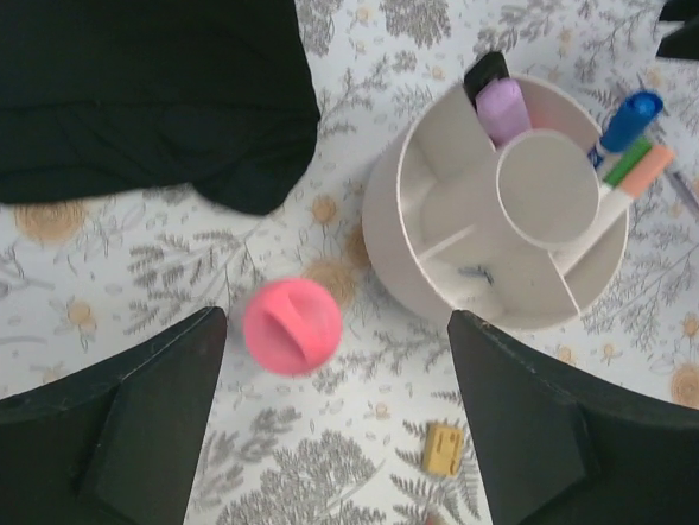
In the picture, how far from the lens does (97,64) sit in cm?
28.0

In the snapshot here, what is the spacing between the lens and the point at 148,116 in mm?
287

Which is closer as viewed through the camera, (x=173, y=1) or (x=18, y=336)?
(x=18, y=336)

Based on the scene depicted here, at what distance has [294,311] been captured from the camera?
0.607 feet

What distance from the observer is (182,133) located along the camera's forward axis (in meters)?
0.29

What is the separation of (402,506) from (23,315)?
0.904 feet

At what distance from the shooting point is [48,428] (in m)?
0.06

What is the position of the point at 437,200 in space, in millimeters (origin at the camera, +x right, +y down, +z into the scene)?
(56, -40, 300)

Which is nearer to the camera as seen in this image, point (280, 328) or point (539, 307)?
point (280, 328)

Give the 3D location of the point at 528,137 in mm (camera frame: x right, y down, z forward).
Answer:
(91, -64, 237)

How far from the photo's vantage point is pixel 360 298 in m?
0.33

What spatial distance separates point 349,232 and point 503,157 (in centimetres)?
13.0

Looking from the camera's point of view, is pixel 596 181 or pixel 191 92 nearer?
pixel 596 181

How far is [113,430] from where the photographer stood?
0.256ft

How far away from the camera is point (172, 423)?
10.5 cm

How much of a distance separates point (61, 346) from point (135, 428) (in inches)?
9.23

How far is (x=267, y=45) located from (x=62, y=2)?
0.13m

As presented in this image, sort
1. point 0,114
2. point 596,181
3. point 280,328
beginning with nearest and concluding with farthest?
point 280,328 < point 596,181 < point 0,114

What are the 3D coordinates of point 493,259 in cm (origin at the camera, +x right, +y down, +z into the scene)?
(8.7, -0.2, 28.3)

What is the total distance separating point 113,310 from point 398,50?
0.28 m

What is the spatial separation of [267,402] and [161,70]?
0.22m

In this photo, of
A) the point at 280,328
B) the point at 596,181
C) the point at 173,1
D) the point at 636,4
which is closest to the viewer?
the point at 280,328

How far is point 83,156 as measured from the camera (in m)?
0.28
